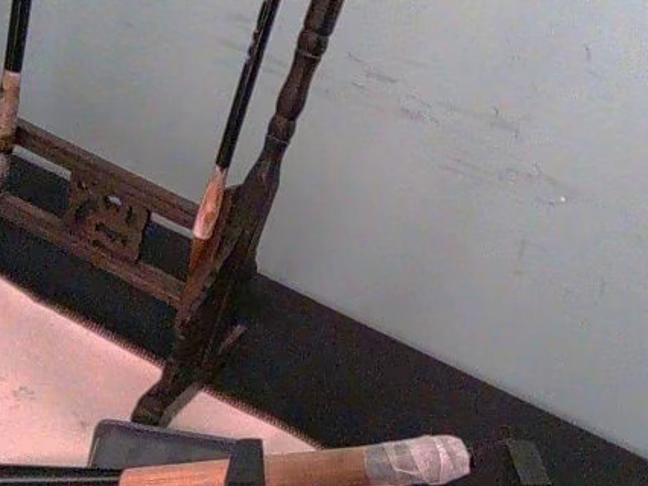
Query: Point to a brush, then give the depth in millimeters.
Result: (301, 476), 190 millimetres
